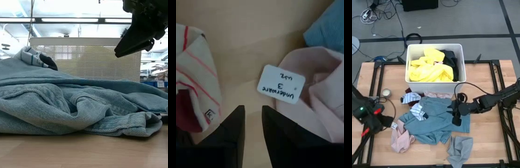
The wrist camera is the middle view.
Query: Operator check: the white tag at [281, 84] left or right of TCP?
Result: Right.
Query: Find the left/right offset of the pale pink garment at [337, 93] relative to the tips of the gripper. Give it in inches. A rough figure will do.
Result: 3 inches right.
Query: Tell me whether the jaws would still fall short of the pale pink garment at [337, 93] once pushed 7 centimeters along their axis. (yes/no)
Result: No.
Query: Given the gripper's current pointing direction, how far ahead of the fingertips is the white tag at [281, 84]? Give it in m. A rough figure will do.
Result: 0.07 meters.
